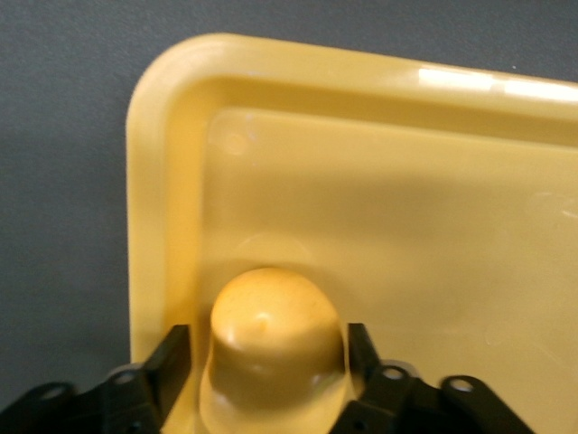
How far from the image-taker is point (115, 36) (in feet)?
0.485

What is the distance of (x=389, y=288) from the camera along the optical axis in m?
0.187

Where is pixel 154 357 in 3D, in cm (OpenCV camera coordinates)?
(-5.0, 5.0, 12.6)

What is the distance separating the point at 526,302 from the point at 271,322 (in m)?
0.150

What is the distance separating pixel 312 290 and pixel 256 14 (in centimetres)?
12.4

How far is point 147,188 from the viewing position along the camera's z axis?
13.9 cm

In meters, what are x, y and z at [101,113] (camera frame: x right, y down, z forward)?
(-0.085, -0.048, 0.156)

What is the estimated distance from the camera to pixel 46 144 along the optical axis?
0.516 ft

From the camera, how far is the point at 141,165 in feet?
0.445

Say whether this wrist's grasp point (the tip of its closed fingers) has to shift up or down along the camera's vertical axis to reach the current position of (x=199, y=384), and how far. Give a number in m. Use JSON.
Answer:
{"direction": "down", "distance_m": 0.028}

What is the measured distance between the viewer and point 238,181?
0.540 feet

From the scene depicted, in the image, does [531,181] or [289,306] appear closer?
[289,306]

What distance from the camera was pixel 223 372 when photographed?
0.151 meters

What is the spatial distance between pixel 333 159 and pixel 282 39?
5.8 cm

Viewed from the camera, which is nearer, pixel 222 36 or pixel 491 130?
pixel 222 36

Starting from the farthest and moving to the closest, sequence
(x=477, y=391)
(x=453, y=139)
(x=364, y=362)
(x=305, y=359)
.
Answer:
(x=453, y=139) → (x=305, y=359) → (x=364, y=362) → (x=477, y=391)

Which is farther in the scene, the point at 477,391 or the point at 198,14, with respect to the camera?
the point at 198,14

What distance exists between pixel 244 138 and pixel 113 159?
0.203 feet

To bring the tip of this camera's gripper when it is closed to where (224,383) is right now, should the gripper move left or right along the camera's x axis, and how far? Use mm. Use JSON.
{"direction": "left", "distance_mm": 19}

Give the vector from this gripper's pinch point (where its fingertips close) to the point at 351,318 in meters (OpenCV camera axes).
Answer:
(0.043, -0.009, 0.026)

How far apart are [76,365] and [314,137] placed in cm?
17.7

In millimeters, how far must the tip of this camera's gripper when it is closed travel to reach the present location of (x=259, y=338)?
24

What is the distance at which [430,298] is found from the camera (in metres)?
0.190

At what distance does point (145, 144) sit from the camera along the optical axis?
0.133m

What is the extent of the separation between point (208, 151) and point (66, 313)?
11.5 cm

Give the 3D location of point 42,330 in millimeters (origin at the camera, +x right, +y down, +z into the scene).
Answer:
(-131, 58, 183)

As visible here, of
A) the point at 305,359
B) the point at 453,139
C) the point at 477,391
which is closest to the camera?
the point at 477,391
